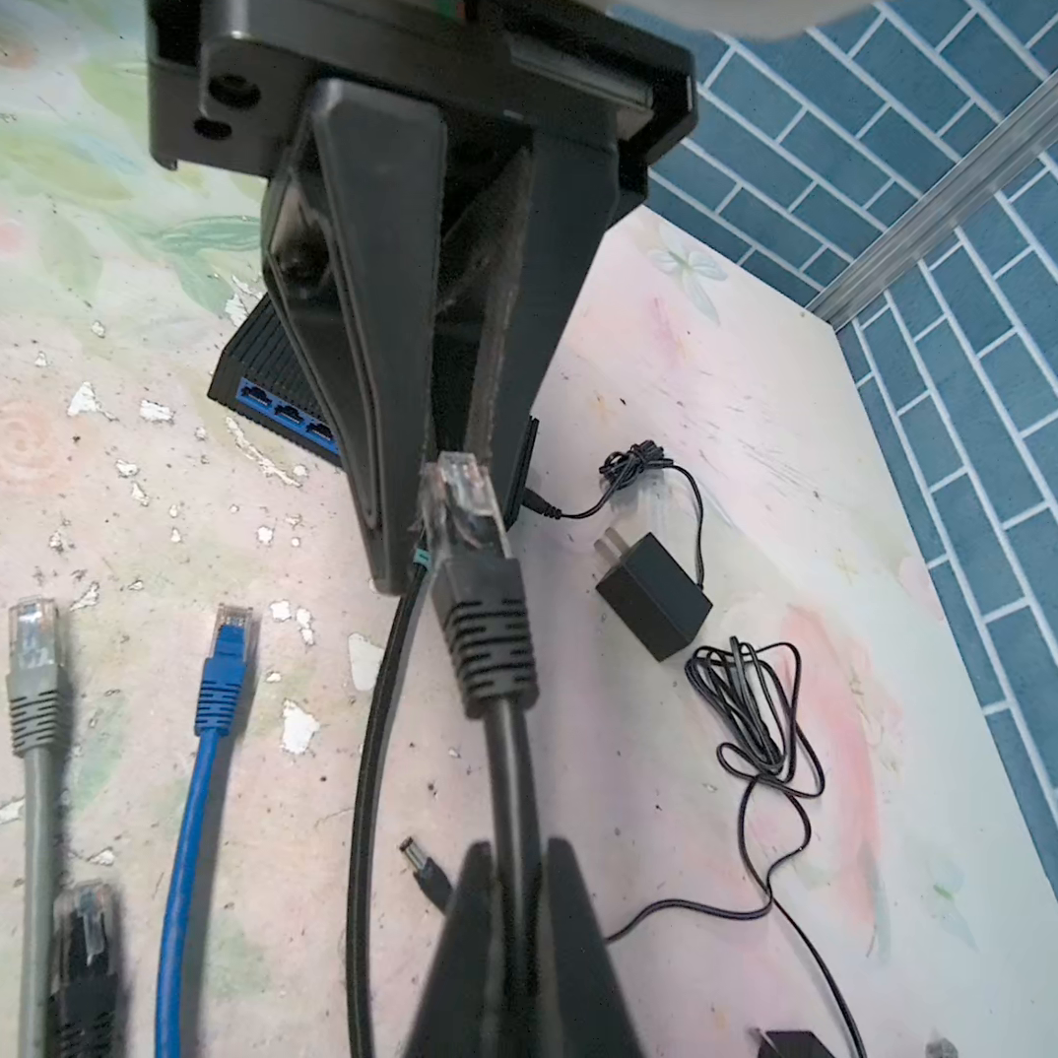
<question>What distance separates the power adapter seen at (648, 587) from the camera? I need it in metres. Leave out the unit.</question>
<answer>0.33</answer>
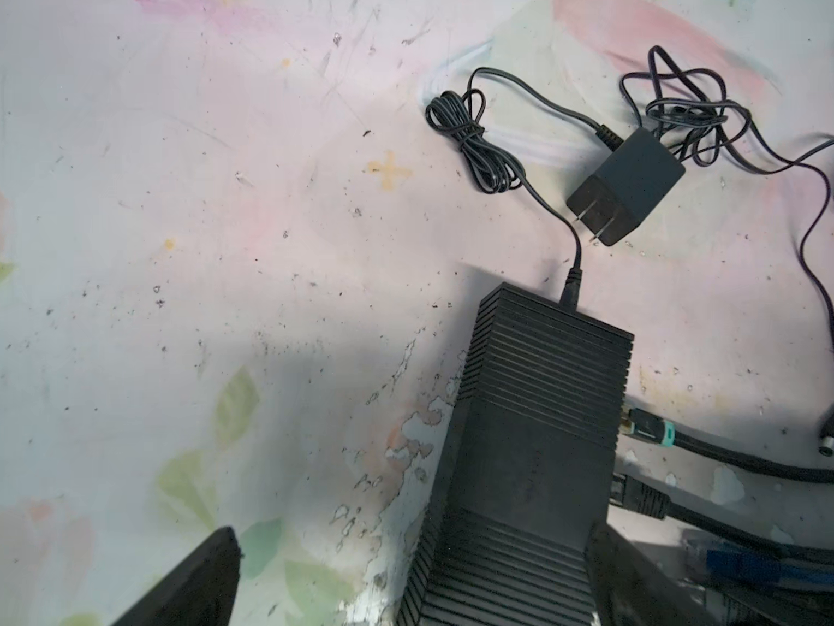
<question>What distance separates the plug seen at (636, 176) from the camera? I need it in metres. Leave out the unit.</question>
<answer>0.19</answer>
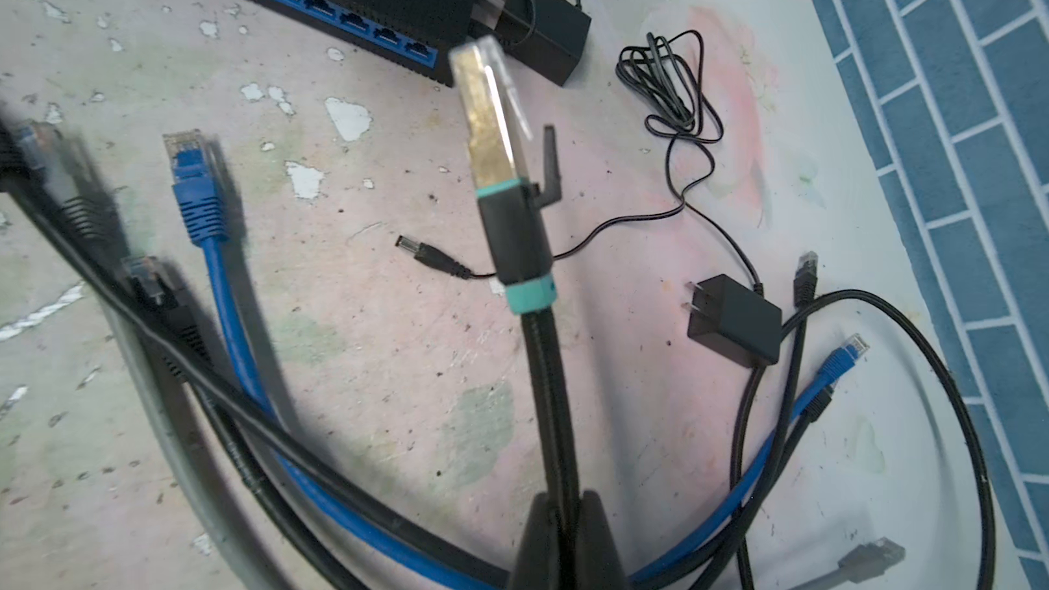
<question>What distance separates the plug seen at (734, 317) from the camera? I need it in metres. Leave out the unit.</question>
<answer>0.25</answer>
